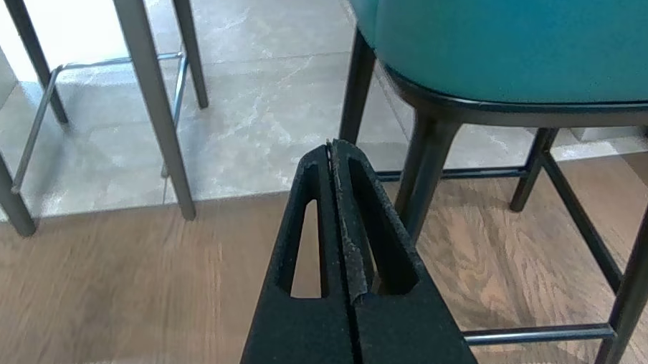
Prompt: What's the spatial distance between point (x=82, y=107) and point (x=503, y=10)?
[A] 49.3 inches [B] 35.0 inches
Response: [A] 49.3 inches

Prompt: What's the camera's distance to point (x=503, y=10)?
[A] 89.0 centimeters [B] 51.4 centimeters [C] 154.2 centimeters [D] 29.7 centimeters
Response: [D] 29.7 centimeters

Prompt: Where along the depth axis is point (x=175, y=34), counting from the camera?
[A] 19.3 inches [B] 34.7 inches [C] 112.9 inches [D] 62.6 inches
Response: [D] 62.6 inches

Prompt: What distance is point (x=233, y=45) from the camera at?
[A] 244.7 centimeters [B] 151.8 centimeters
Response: [B] 151.8 centimeters

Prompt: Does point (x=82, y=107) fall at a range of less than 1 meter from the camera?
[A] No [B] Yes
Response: [A] No

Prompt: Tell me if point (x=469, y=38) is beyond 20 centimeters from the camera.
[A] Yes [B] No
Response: [A] Yes

